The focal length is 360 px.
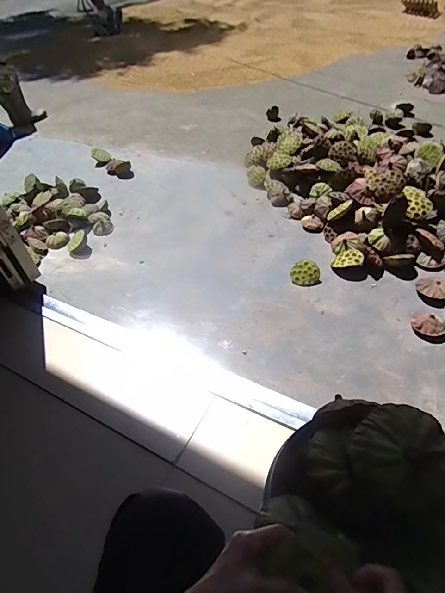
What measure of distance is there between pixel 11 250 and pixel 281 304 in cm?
95.6

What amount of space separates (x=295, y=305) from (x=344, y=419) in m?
0.74

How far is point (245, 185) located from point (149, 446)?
1352 millimetres

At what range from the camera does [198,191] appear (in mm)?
1840

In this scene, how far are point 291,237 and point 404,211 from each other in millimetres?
426

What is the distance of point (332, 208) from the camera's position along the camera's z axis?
4.911ft

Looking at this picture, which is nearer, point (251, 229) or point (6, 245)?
point (6, 245)

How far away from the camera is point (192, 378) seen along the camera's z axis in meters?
1.01

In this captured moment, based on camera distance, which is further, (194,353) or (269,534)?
(194,353)

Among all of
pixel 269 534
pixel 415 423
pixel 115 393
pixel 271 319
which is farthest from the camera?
pixel 271 319

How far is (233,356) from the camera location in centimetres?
110.0

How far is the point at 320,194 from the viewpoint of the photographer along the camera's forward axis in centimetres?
157.3

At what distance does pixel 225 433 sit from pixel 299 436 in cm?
37.9

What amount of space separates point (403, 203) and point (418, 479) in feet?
3.78

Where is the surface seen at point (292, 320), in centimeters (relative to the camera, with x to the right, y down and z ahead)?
(23.1, 7.9, 117.6)

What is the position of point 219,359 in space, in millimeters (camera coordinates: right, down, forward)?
(-9, 192, 1085)

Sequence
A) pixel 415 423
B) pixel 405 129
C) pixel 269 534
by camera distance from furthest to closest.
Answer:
pixel 405 129
pixel 415 423
pixel 269 534

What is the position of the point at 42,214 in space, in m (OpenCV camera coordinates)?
(-0.823, -0.374, 1.632)

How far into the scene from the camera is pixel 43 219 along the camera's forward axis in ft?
5.33

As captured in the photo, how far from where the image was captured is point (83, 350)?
1.15m

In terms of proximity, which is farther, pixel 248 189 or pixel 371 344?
pixel 248 189

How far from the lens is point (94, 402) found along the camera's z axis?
966 mm

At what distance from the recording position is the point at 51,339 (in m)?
1.16
